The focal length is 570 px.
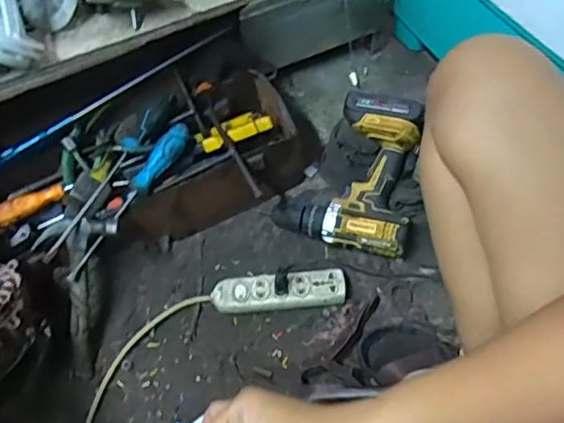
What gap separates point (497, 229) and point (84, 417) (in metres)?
0.553

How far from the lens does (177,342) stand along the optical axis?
0.768 m

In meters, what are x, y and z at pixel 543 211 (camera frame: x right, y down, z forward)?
(0.221, 0.000, 0.486)

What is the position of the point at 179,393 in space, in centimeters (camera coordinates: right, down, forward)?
(-13.1, 23.2, 73.4)

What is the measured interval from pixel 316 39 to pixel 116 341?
0.569m

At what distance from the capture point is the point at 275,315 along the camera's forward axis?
778mm

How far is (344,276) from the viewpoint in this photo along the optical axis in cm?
78.4

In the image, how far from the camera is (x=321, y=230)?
0.806 meters

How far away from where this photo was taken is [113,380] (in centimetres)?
74.4

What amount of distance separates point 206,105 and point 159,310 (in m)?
0.311

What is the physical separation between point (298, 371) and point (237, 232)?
0.229 meters

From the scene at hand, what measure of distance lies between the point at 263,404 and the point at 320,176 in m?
0.567

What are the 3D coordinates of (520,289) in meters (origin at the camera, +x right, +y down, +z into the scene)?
(0.205, 0.068, 0.495)

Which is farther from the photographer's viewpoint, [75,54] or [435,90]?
[75,54]

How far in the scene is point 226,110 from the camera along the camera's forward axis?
0.903m

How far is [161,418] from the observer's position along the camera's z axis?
718 millimetres

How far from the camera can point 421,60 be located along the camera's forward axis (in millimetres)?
1009

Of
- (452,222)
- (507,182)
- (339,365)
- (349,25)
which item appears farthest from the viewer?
(349,25)

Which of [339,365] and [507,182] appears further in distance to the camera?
[339,365]

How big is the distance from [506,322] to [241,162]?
0.404m

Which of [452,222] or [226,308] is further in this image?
[226,308]

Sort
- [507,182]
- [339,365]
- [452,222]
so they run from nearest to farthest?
[507,182]
[452,222]
[339,365]

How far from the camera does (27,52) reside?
0.770m
